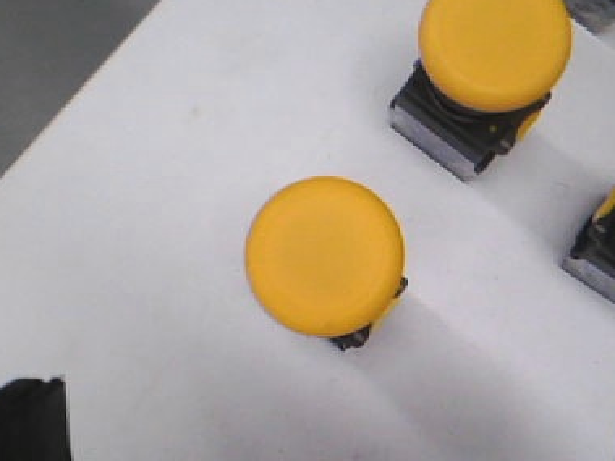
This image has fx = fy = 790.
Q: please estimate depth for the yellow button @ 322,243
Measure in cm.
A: 18.6 cm
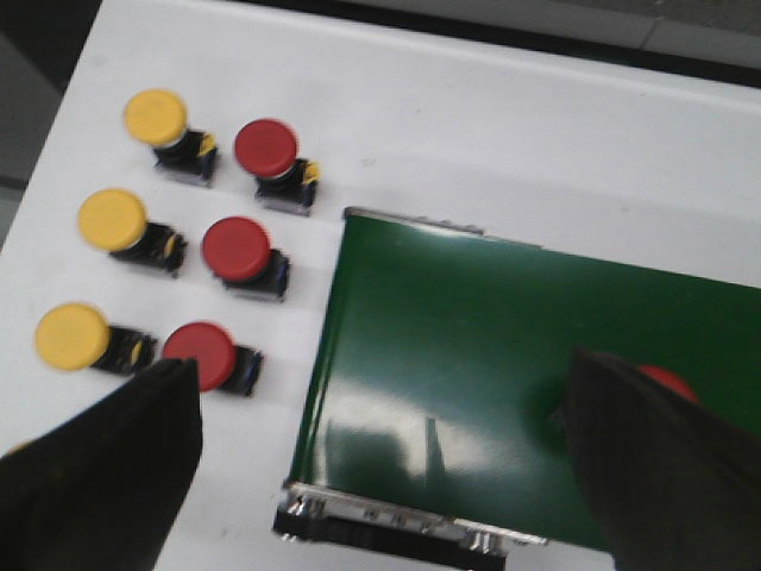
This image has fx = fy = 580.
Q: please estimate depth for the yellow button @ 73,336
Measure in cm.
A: 30.7 cm
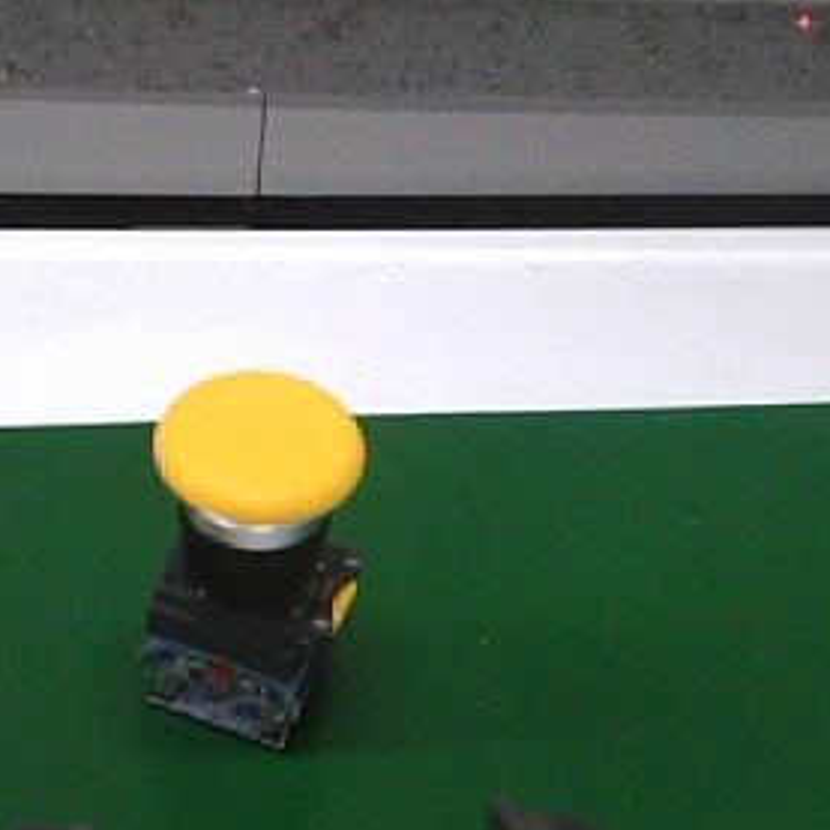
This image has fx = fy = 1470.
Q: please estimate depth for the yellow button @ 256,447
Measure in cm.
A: 25.9 cm
